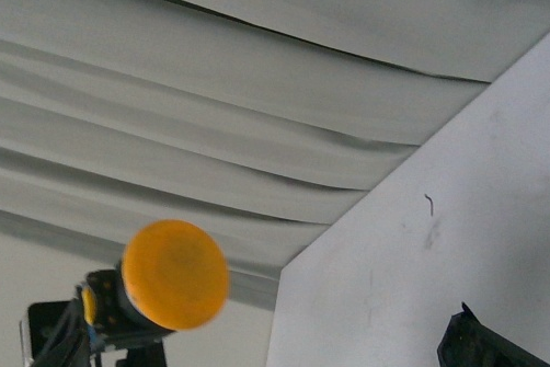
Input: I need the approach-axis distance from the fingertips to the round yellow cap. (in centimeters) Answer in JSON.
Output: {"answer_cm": 5.0}
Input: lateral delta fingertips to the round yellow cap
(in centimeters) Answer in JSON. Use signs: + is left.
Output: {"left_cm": 2.2}
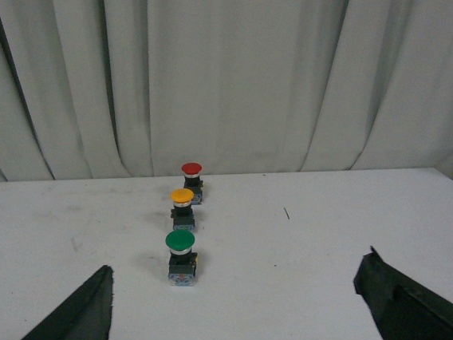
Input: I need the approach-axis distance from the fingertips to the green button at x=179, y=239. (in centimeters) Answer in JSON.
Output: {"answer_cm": 25.7}
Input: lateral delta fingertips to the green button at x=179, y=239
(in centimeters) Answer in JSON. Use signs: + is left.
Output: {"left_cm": 3.4}
